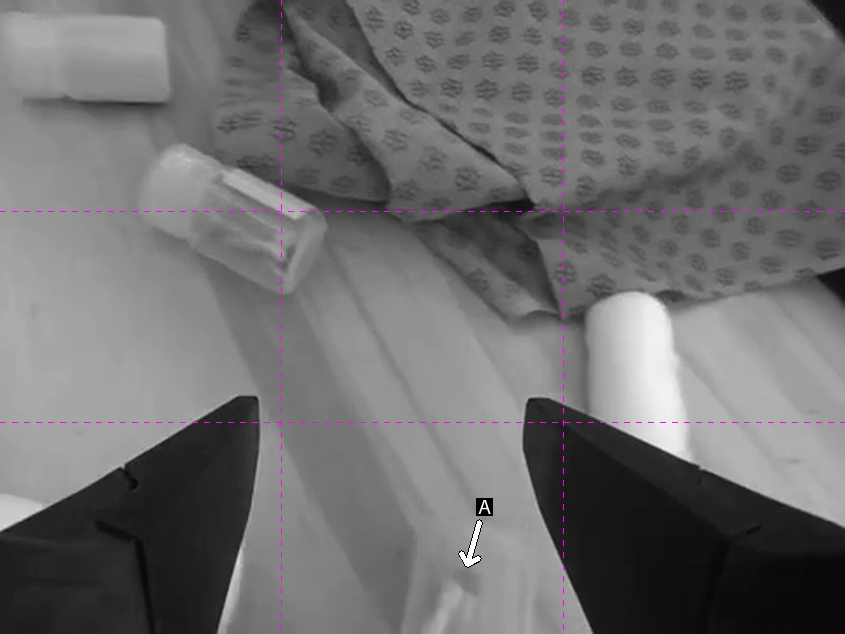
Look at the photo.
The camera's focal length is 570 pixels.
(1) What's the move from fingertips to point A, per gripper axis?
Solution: 2 centimetres right, then 6 centimetres down, then 3 centimetres forward
